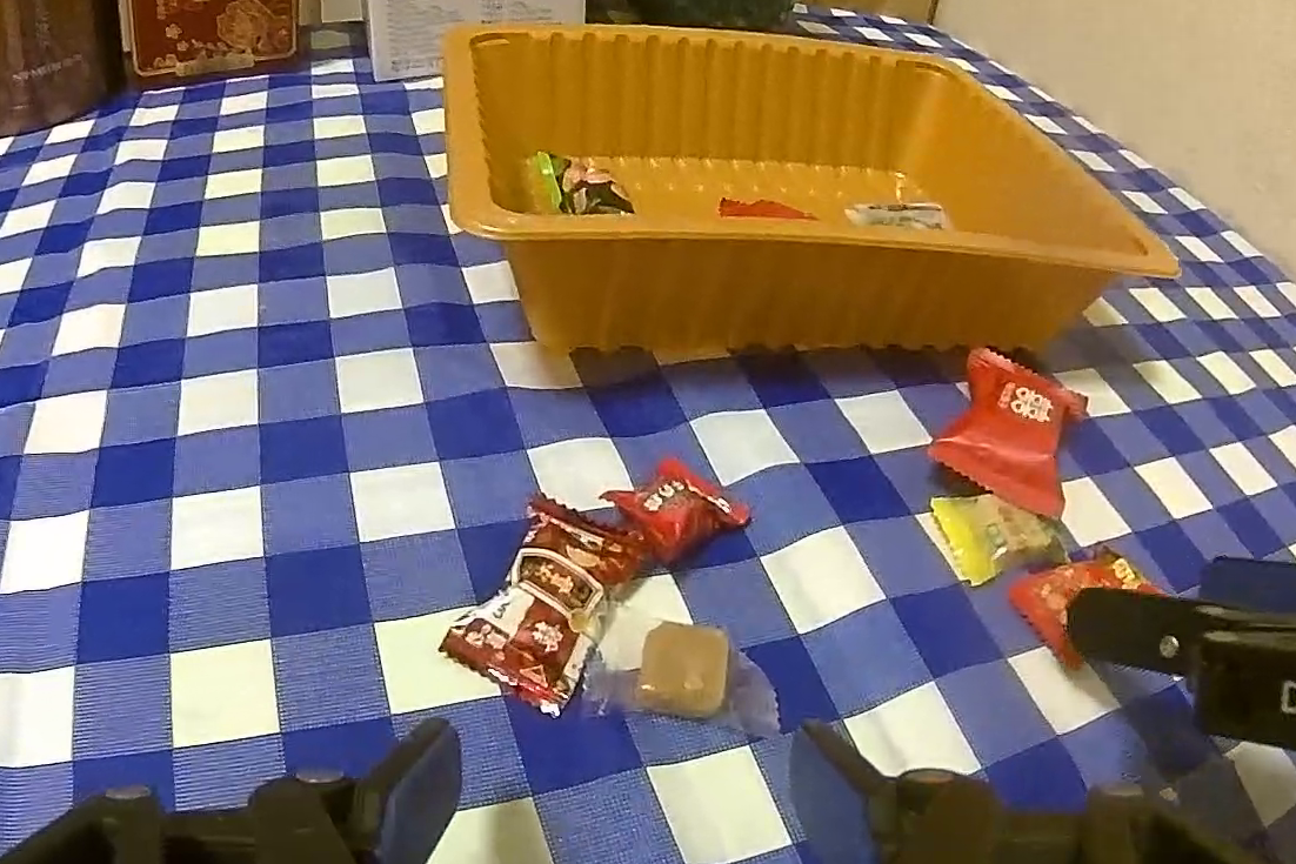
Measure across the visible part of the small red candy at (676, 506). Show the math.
True size ≈ 2.4 cm
Opposite edges: (656, 470), (699, 545)
Apparent size = √((699 - 656)² + (545 - 470)²) = 86 px
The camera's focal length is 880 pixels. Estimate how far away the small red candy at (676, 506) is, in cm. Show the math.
Distance from the camera = focal length × true size / apparent size = 880 × 2.4 / 86 = 24.6 cm
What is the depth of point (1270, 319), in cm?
41.6
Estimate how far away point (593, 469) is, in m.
0.271
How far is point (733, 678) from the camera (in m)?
0.222
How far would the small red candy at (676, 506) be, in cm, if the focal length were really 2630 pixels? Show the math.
Distance from the camera = focal length × true size / apparent size = 2630 × 2.4 / 86 = 73.4 cm
